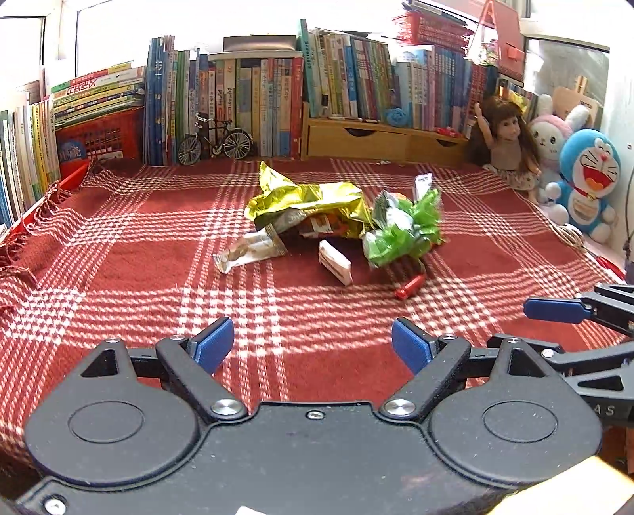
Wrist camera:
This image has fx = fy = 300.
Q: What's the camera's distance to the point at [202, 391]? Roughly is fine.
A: 6cm.
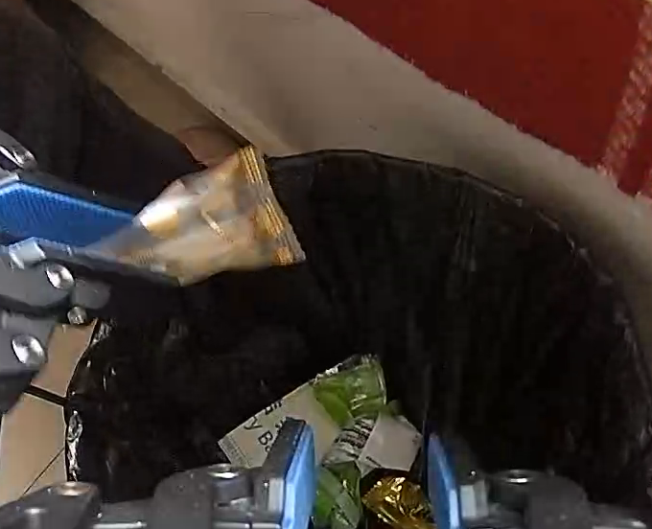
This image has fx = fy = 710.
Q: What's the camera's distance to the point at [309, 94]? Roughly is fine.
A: 53cm.
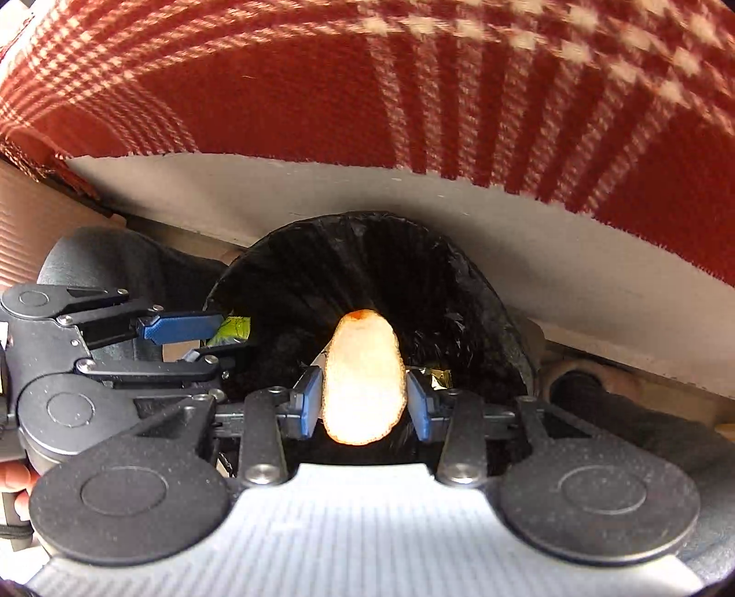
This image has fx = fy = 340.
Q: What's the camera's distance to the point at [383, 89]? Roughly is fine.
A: 9cm.
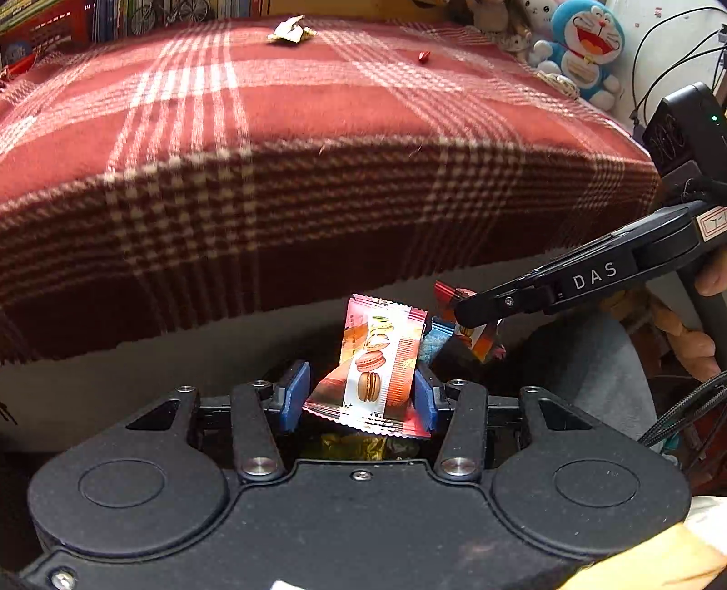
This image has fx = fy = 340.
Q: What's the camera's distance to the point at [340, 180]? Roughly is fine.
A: 21cm.
